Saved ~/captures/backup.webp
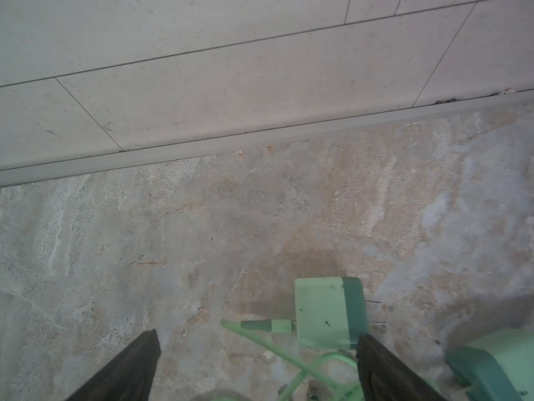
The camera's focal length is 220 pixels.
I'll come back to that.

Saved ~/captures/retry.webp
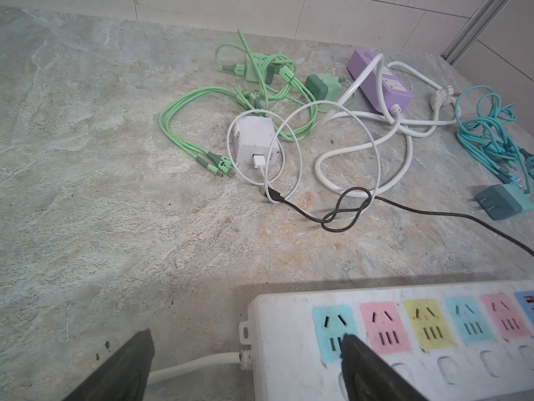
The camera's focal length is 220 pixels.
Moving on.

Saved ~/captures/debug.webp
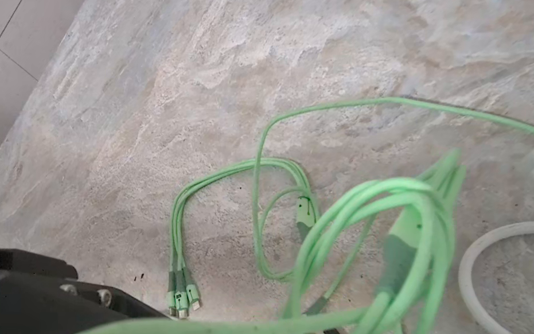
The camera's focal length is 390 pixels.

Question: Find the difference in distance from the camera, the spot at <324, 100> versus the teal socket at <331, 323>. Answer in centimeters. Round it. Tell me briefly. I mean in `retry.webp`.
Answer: Just about 19 cm.

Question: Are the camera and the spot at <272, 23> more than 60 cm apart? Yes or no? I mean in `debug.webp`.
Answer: No

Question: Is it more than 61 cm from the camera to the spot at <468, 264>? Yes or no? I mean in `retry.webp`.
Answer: No

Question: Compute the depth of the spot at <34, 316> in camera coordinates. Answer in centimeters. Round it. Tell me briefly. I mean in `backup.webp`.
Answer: Maybe 18 cm.

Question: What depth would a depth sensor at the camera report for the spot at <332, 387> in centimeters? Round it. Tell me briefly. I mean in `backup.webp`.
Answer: Roughly 15 cm from the viewpoint.

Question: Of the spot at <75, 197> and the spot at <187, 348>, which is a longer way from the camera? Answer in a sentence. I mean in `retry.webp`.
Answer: It's the spot at <75, 197>.

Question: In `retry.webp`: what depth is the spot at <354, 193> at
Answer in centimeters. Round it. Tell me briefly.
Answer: 28 cm or so.

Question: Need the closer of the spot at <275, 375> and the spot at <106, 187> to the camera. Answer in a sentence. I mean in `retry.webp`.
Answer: It's the spot at <275, 375>.

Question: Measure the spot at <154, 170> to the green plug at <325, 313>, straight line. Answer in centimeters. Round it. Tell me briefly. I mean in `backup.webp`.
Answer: ~20 cm

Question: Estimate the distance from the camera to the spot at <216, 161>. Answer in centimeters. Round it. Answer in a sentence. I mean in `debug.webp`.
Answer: It's 37 cm away.

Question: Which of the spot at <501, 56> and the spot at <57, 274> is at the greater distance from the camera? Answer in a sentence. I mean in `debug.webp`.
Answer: The spot at <501, 56> is further.

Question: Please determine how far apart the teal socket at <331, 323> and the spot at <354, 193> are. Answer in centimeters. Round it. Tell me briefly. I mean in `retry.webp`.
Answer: Around 16 cm.

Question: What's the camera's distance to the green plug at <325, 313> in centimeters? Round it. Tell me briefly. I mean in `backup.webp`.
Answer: Roughly 14 cm.

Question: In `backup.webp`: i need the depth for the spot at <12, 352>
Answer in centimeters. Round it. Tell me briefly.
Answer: 17 cm, roughly.

